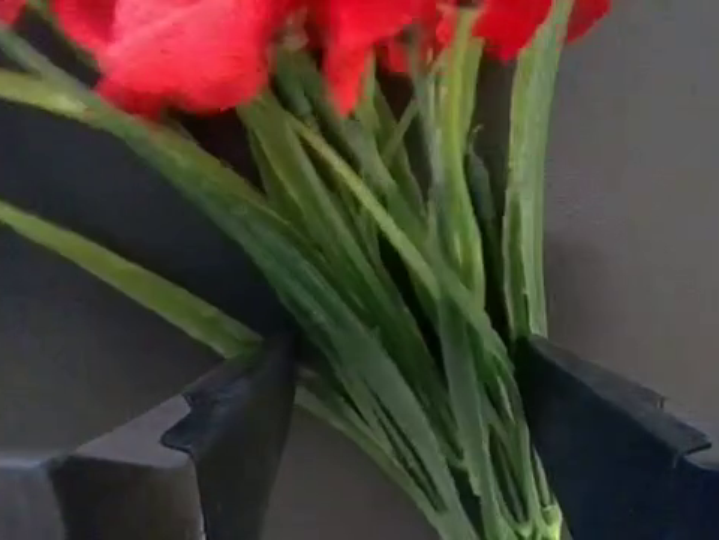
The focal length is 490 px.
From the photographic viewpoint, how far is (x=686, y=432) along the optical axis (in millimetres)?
63

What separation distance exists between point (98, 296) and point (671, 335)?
12.6 centimetres

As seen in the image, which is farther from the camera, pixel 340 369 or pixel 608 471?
pixel 340 369

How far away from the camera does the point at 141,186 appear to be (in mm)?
97

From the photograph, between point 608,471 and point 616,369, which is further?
point 616,369

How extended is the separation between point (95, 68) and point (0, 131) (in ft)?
0.074

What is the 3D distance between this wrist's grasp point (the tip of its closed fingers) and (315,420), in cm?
2.6

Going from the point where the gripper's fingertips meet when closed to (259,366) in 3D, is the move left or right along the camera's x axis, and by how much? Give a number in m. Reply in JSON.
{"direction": "left", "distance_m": 0.029}

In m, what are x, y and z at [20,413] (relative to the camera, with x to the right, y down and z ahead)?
(-0.073, 0.031, 0.104)

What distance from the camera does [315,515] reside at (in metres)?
0.114

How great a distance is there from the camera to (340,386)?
0.347 feet

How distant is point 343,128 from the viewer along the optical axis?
0.296ft

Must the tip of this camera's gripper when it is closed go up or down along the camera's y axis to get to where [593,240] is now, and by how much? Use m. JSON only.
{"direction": "up", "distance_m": 0.026}

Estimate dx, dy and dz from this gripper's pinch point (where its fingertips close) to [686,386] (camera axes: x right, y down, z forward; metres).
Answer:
(0.066, 0.008, 0.003)

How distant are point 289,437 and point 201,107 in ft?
0.236

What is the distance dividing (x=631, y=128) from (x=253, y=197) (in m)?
0.078

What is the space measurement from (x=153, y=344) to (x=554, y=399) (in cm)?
8.1

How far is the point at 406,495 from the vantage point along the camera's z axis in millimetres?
114

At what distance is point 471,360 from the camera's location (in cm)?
9.7

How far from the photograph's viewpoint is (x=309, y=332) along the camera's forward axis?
0.332ft

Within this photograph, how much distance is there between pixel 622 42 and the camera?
0.096 m

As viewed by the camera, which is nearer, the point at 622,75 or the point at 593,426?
the point at 593,426

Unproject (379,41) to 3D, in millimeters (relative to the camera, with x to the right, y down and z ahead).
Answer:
(4, -40, 85)

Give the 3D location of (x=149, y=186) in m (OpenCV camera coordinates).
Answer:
(-0.042, -0.016, 0.097)
